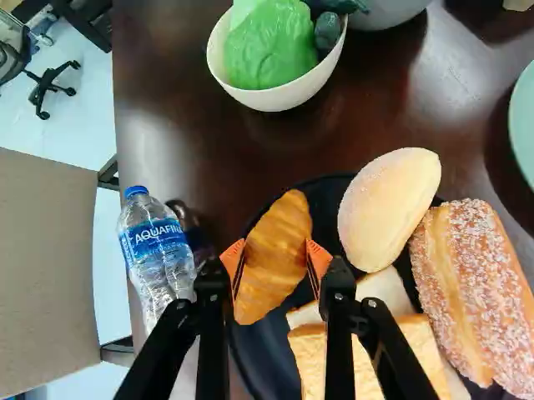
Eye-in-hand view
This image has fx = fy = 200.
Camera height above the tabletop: 0.23 meters
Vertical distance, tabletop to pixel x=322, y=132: 0.00 meters
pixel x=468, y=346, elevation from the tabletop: 0.05 meters
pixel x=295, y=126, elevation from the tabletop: 0.00 meters
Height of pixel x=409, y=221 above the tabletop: 0.05 meters
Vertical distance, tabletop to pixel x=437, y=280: 0.05 meters
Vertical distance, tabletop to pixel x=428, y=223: 0.05 meters
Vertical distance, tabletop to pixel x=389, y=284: 0.03 meters
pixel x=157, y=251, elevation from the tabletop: 0.05 meters
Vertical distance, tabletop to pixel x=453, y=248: 0.06 meters
